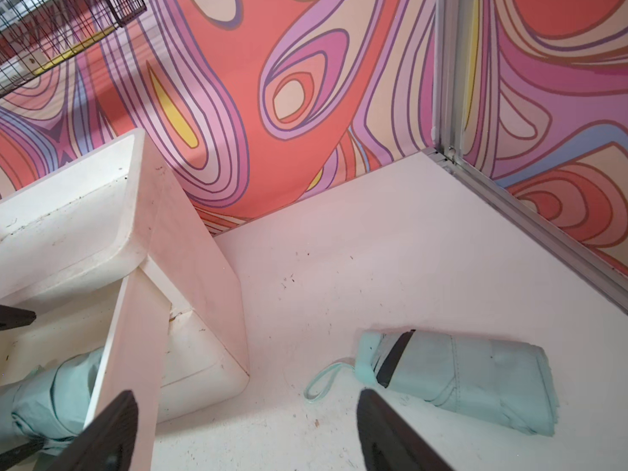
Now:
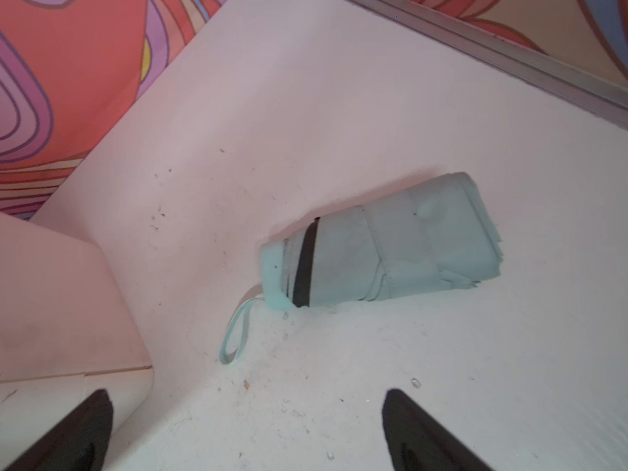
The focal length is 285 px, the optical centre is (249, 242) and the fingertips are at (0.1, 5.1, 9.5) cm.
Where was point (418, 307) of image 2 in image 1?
[478, 433]
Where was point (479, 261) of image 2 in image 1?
[536, 413]
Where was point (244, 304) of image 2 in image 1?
[335, 364]
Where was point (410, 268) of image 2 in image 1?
[477, 393]
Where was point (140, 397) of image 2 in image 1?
[235, 391]
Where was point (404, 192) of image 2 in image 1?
[487, 340]
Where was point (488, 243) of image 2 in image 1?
[547, 404]
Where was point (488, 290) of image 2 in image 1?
[540, 443]
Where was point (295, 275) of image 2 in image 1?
[384, 359]
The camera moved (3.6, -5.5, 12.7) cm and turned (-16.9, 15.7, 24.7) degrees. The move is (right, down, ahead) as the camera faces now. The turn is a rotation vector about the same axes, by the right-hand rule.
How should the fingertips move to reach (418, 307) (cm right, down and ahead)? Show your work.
Same point in image 1: (478, 433)
Lens distortion: small, but non-square pixels can throw off triangulation
Depth ≈ 21.2 cm
Right of the camera ≈ 12.6 cm
Down from the camera ≈ 4.6 cm
Offset = (right, down, depth) - fingertips = (12.6, 4.6, 21.2) - (0.1, 5.1, 9.5) = (12.5, -0.5, 11.7) cm
Is that point where the fingertips would close? no
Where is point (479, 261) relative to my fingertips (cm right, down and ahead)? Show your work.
Same point in image 1: (536, 413)
Lens distortion: small
With the camera's turn undone = (536, 413) rotated by (16.9, -15.7, -24.7) degrees = (417, 210)
Disparity in x = 417 - 479 = -62 px
Pixels from centre = 417 - 249 = 168 px
Depth = (focal length × move right - pixels from centre × move ahead) / disparity = (285 × 3.6 - 168 × 12.7) / (-62) = (1026 - 2133.6) / (-62) = -1107.6 / (-62) = 17.9 cm
Right of the camera = (x - centre x) × depth / focal length = (479 - 249) × 17.9 / 285 = 14.4 cm
Down from the camera = (y - centre y) × depth / focal length = (261 - 242) × 17.9 / 285 = 1.2 cm
Offset = (right, down, depth) - fingertips = (14.4, 1.2, 17.9) - (0.1, 5.1, 9.5) = (14.3, -3.9, 8.4) cm
Is that point where the fingertips would close? no
